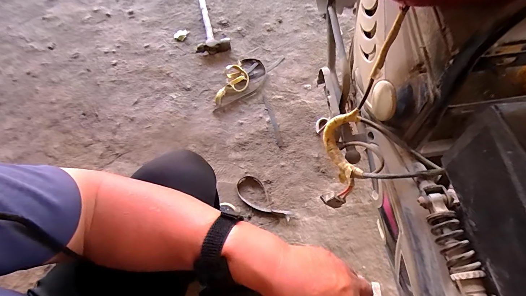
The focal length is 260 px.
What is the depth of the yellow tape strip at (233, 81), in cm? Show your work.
Edges: (214, 99), (249, 78)
Actual span: about 14.4 cm
Apparent span = sqrt((249 - 214)^2 + (99 - 78)^2) = 41 px
Depth = focal length * actual span / apparent span = 260 * 14.4 / 41 = 91.3 cm
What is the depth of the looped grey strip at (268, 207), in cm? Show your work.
Edges: (242, 176), (288, 221)
Actual span: about 19.2 cm
Apparent span = sqrt((288 - 242)^2 + (221 - 176)^2) = 64 px
Depth = focal length * actual span / apparent span = 260 * 19.2 / 64 = 78.0 cm
